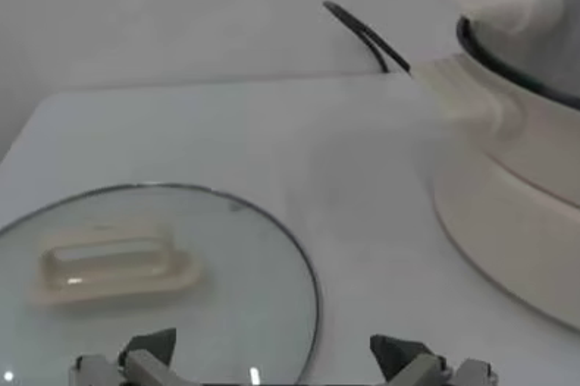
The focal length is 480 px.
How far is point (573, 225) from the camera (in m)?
0.282
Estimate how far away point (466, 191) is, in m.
0.353
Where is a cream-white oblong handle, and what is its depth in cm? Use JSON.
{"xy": [115, 259], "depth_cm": 31.8}
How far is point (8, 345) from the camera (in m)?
0.318
